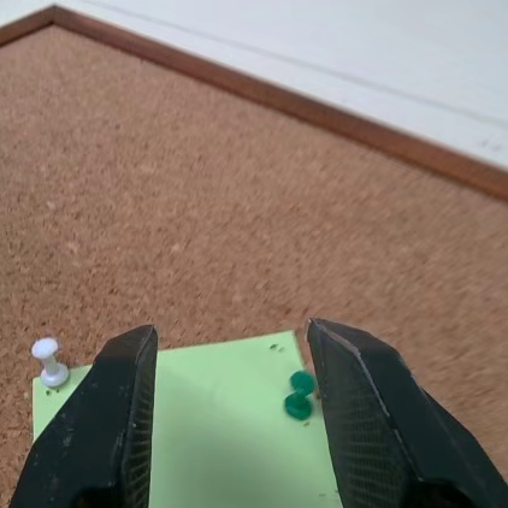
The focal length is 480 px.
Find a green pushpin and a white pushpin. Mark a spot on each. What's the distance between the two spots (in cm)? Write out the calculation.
Green pushpin: pixel (299, 394), depth ≈ 12.6 cm
White pushpin: pixel (51, 360), depth ≈ 12.8 cm
Difference across the image ≈ 6.7 cm
Depth difference = 12.8 - 12.6 = 0.2 cm
Total distance = √(difference across the image² + depth difference²) = √(6.7² + 0.2²) = 6.7 cm
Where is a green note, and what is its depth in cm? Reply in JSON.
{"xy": [218, 464], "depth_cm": 11.9}
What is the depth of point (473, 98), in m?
0.248
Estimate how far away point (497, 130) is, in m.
0.230
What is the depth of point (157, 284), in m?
0.156
